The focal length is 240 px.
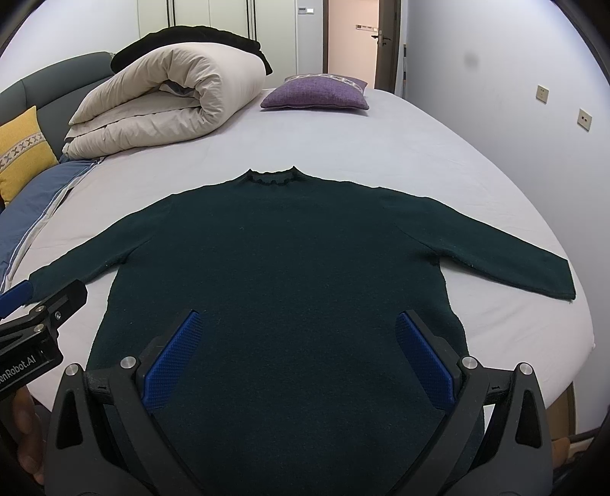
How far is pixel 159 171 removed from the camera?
437 millimetres

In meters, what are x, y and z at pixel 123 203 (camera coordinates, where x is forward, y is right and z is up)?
(0.368, -0.353, 0.093)

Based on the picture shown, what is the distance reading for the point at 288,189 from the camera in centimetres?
36.5

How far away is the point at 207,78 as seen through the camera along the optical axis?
0.431 m

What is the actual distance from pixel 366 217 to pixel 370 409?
0.797 ft

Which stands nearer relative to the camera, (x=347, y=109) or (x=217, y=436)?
(x=217, y=436)

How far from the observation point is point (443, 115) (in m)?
1.269

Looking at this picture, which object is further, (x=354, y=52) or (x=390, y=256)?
(x=354, y=52)

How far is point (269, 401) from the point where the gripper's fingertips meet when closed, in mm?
103

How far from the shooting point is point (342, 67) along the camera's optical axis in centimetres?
165.6

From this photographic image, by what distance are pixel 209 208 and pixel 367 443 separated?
1.149 feet

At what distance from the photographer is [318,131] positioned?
1.791 feet

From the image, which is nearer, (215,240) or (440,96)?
(215,240)

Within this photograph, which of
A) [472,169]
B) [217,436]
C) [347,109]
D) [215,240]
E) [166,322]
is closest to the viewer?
[217,436]

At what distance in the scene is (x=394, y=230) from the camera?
0.989ft

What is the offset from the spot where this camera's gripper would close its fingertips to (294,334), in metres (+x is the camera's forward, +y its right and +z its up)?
(0.081, -0.006, -0.043)

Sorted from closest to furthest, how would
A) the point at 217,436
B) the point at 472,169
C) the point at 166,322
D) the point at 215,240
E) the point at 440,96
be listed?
the point at 217,436 → the point at 166,322 → the point at 215,240 → the point at 472,169 → the point at 440,96

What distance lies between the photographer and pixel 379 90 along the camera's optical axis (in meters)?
0.999

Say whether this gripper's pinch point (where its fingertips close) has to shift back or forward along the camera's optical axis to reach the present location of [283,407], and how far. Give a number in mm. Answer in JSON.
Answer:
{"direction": "forward", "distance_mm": 36}

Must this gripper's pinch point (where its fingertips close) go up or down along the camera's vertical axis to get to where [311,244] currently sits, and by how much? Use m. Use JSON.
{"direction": "up", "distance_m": 0.043}

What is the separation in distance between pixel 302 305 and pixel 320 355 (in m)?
0.055

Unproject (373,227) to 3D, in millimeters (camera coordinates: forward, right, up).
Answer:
(307, 99, 30)

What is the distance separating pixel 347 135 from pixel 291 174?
0.252 meters

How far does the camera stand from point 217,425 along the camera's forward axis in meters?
0.150

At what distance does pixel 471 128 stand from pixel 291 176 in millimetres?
1392

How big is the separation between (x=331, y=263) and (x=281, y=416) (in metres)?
0.170

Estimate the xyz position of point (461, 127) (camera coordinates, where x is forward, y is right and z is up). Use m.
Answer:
(1.115, 1.051, 0.794)
